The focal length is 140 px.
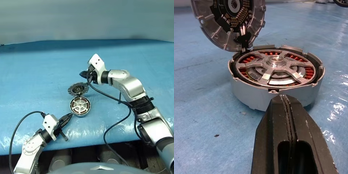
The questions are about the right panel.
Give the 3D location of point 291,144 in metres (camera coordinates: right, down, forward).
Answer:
(0.013, 0.025, 0.060)

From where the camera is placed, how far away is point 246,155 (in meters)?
0.100

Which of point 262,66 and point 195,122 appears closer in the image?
point 195,122

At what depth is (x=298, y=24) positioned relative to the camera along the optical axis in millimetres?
392

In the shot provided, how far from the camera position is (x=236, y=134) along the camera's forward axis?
0.114m

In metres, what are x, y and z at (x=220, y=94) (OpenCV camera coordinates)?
(-0.043, 0.008, 0.155)

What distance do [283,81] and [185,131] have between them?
0.298 ft

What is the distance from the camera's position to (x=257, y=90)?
0.377 feet

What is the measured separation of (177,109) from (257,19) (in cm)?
12.6

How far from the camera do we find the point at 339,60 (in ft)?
0.744

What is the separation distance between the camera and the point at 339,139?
0.109 metres

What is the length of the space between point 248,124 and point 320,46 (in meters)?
0.223

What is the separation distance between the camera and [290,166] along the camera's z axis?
6.2 centimetres

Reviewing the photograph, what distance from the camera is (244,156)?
0.328 feet

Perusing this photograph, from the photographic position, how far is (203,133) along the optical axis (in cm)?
11.5

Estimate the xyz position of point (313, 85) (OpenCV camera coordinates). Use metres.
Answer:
(0.045, -0.001, 0.120)

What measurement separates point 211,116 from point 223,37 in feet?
0.263

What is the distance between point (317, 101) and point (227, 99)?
0.095 metres

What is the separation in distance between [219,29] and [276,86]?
0.273 ft

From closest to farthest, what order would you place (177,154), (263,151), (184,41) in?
(263,151) → (177,154) → (184,41)

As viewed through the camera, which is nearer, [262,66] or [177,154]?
[177,154]

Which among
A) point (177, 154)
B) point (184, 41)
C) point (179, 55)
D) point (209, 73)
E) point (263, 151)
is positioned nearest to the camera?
point (263, 151)

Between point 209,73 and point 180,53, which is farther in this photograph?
point 180,53
